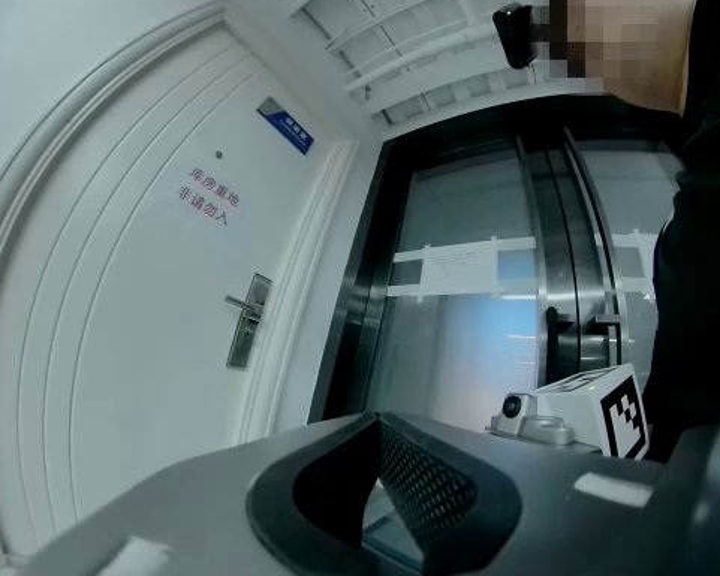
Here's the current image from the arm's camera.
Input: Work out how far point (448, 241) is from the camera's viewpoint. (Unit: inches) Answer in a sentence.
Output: Point (448, 241) appears at a camera distance of 39.4 inches.
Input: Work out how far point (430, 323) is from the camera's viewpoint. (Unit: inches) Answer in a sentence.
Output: Point (430, 323) appears at a camera distance of 34.4 inches.
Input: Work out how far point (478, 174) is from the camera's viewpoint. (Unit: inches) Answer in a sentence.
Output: Point (478, 174) appears at a camera distance of 43.2 inches.
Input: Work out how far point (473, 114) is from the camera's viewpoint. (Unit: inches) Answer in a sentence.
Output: Point (473, 114) appears at a camera distance of 47.8 inches.
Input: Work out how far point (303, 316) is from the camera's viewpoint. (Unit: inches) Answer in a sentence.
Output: Point (303, 316) appears at a camera distance of 34.1 inches.
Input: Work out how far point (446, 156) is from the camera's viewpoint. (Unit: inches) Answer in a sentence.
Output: Point (446, 156) appears at a camera distance of 51.3 inches.
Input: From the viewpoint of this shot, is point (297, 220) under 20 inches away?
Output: nope
